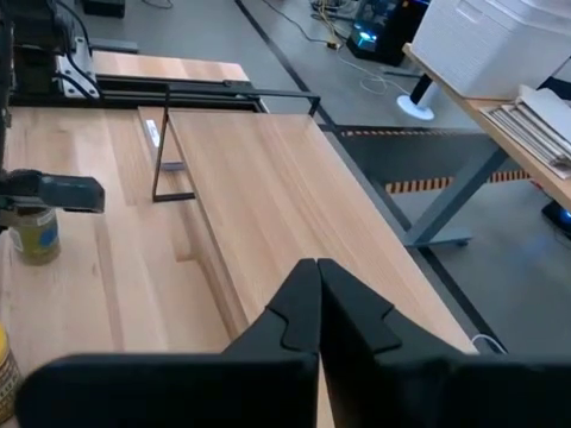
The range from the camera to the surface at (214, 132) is 0.44 m.
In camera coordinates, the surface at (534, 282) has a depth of 2.04 m.
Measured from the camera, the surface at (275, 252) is 0.35 m away.
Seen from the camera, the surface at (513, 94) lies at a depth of 1.16 m.
